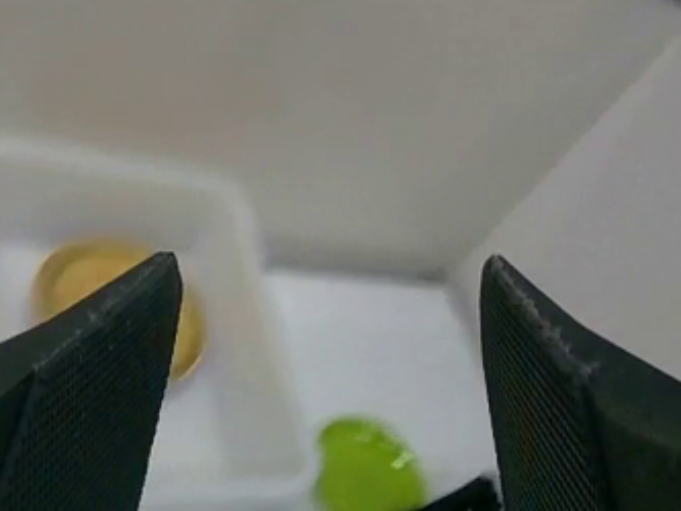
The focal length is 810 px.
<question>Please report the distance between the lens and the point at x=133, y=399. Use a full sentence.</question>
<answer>Along the camera's viewing axis, the point at x=133, y=399 is 12.0 centimeters out.</answer>
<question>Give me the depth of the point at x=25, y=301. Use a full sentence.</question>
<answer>Looking through the camera, the point at x=25, y=301 is about 83.8 centimeters away.</answer>
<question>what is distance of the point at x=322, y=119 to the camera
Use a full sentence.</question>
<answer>The point at x=322, y=119 is at a depth of 93.4 centimeters.</answer>
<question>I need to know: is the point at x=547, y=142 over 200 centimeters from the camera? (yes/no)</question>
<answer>No</answer>
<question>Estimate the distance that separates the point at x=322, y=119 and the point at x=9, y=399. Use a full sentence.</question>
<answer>The distance from the point at x=322, y=119 to the point at x=9, y=399 is 86.8 centimeters.</answer>
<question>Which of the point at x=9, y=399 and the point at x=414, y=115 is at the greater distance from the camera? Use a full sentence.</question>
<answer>Of the point at x=9, y=399 and the point at x=414, y=115, the one sitting further away is the point at x=414, y=115.</answer>
